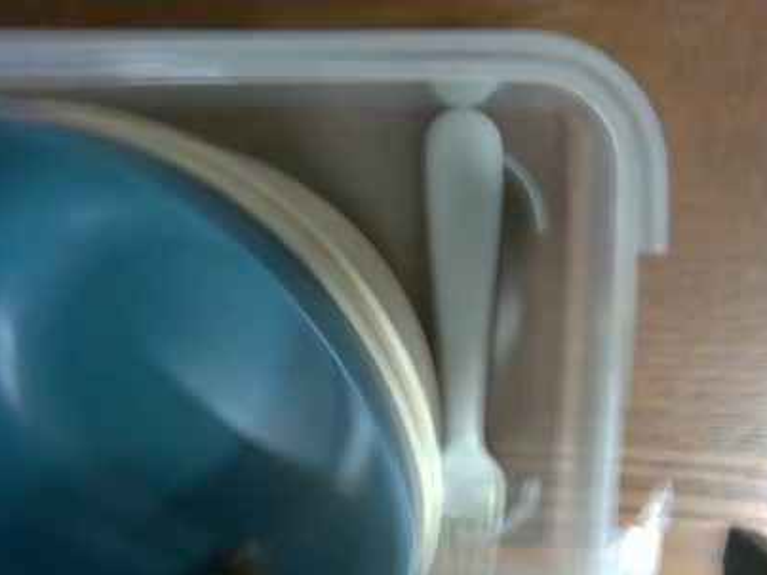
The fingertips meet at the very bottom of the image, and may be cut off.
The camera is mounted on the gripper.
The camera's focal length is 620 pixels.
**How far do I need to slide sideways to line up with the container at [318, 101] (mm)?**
48 mm left

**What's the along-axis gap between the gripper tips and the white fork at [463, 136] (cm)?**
approximately 11.9 cm

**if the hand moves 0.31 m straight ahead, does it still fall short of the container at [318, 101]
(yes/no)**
no

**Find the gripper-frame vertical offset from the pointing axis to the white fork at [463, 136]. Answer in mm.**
50 mm up

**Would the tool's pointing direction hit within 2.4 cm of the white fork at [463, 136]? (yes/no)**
no

